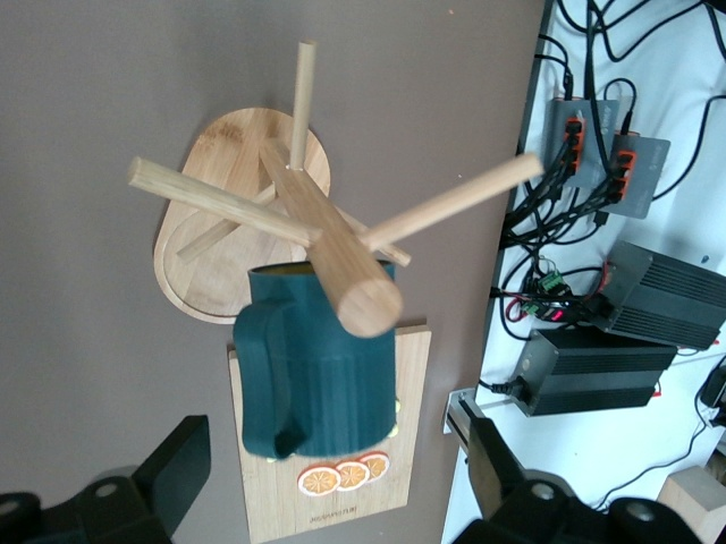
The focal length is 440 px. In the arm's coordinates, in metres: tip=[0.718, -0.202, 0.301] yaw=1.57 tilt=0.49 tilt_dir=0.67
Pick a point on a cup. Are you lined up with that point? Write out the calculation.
Cup: at (323, 363)
Spot straight below the gripper: (309, 360)
Gap right in the picture ≈ 0.007 m
Gap up in the picture ≈ -0.003 m
Picture right, in the arm's axes = (cos(yaw), sin(yaw)) = (cos(1.57), sin(1.57)) = (0.001, 1.000)
Picture up, in the arm's axes = (-sin(yaw), cos(yaw)) = (-1.000, 0.001)
Move = gap right × picture right + gap up × picture up = 0.007 × (0.001, 1.000) + (-0.003) × (-1.000, 0.001) = (0.003, 0.007) m
Target = tip + move = (0.718, -0.202) + (0.003, 0.007) = (0.721, -0.195) m
Length of the move = √(0.003² + 0.007²) = 0.008 m
Lined up (within 0.02 m)? 0.008 < 0.02, so yes
